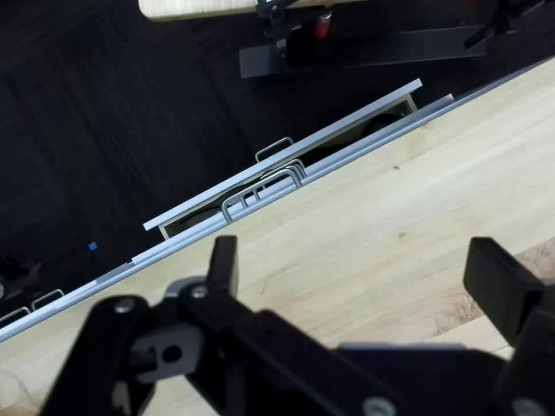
Estimate how far from the lens the spot at (356, 221) is. -> Around 1.4 feet
What depth would a depth sensor at the camera report for the spot at (346, 361)? -> Around 0.3 feet
Can you estimate how far the spot at (346, 361) is from the spot at (207, 41)? -> Around 4.4 feet
I need to know: is the spot at (57, 89) nearer the camera than the spot at (262, 227) is? Reply YES or NO. -> NO
